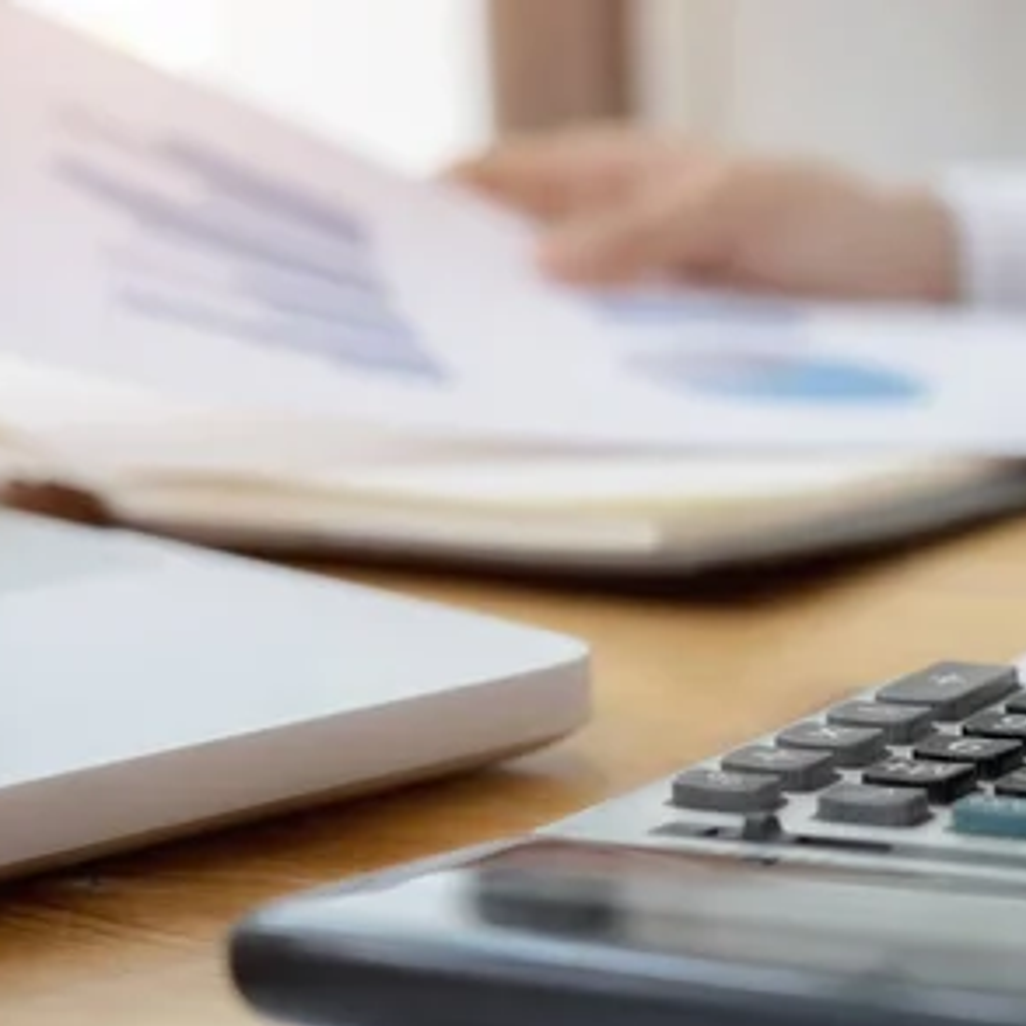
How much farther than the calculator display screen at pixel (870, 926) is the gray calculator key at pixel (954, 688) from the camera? 12 cm.
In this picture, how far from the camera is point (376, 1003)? 47 cm.
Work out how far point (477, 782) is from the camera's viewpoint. 62 cm.
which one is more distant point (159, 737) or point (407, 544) Point (407, 544).
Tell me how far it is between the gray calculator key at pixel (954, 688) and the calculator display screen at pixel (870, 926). 12 cm.
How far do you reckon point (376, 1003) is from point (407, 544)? 32 cm.
